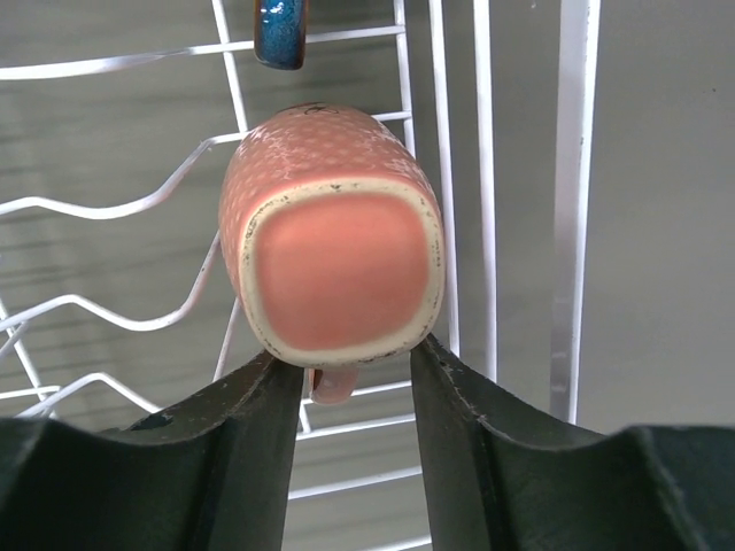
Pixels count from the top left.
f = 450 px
Input: How wide does the terracotta-orange mug located at (330, 218) measure? Reply in plain English.
Output: The width of the terracotta-orange mug located at (330, 218) is 46 mm.
Input: Give me the range from the camera to the terracotta-orange mug located at (330, 218). Reply in plain English.
Output: The z-distance from the camera to the terracotta-orange mug located at (330, 218) is 89 mm.
